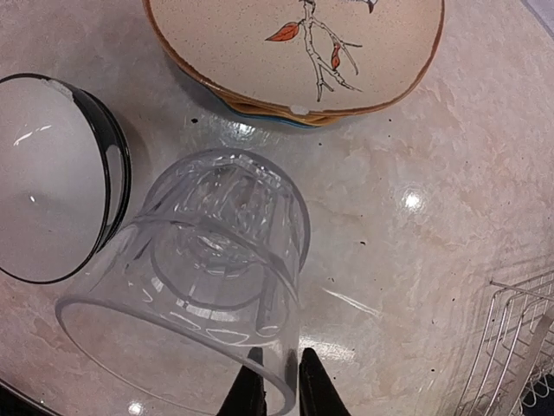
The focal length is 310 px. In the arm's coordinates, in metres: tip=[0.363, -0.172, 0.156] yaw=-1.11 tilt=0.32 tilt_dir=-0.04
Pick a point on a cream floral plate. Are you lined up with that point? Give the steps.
Cream floral plate: at (303, 60)
Going straight down, the gripper lands at: (249, 242)
Error right in the image ≈ 0.031 m
Error up in the image ≈ 0.124 m
Image right, in the arm's axes = (cos(yaw), sin(yaw)) = (cos(-1.11), sin(-1.11)) = (0.445, -0.896)
Image up, in the arm's axes = (-sin(yaw), cos(yaw)) = (0.896, 0.445)
Move = error right × image right + error up × image up = 0.031 × (0.445, -0.896) + 0.124 × (0.896, 0.445) = (0.125, 0.027) m
New position = tip + move = (0.363, -0.172) + (0.125, 0.027) = (0.488, -0.145) m
Distance to move = √(0.125² + 0.027²) = 0.128 m
Lined up (within 0.02 m)? 0.128 ≥ 0.02, so no
